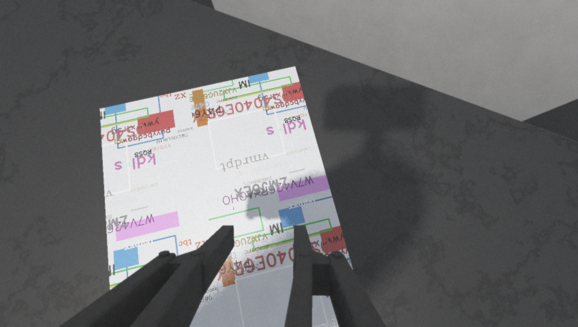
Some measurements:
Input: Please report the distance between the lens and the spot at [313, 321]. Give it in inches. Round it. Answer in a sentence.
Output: The z-distance from the camera to the spot at [313, 321] is 7 inches.
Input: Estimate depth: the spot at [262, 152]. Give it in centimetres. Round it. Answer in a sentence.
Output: In camera coordinates, the spot at [262, 152] has a depth of 22 centimetres.
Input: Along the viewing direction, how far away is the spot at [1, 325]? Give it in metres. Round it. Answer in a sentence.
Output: The distance between the lens and the spot at [1, 325] is 0.19 metres.
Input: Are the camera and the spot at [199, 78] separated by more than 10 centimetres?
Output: Yes
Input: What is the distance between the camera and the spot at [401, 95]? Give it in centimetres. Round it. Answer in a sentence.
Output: From where the picture was taken, the spot at [401, 95] is about 23 centimetres away.
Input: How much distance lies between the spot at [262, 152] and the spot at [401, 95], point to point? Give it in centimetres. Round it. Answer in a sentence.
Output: In the real scene, the spot at [262, 152] and the spot at [401, 95] are separated by 16 centimetres, point to point.
